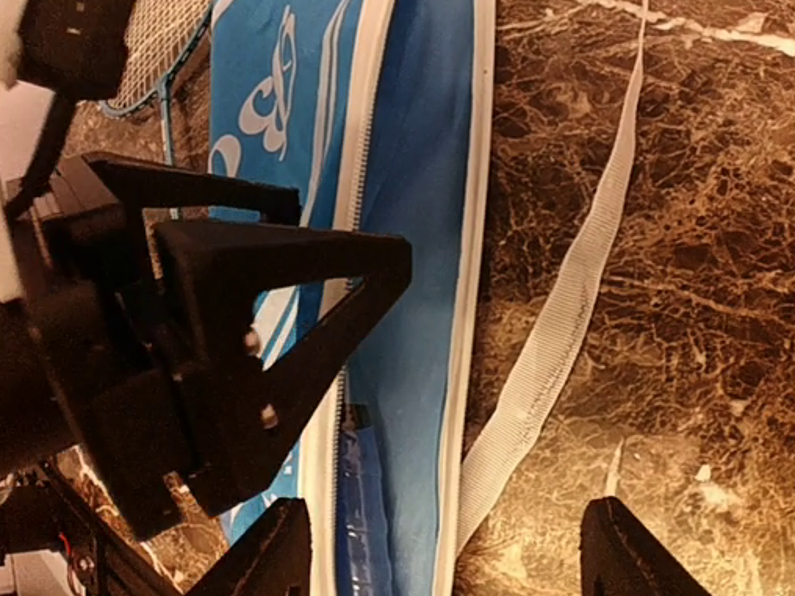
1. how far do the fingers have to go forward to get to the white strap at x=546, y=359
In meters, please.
Approximately 0.090 m
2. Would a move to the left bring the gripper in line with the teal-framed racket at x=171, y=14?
Yes
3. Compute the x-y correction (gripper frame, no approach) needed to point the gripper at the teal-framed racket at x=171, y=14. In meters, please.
Left by 0.229 m, then up by 0.105 m
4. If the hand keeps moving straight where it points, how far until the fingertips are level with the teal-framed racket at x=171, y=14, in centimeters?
Approximately 36.4 cm
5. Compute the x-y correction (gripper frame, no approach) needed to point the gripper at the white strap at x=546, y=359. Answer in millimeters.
Right by 36 mm, then down by 27 mm
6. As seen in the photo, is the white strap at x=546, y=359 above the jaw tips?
Yes
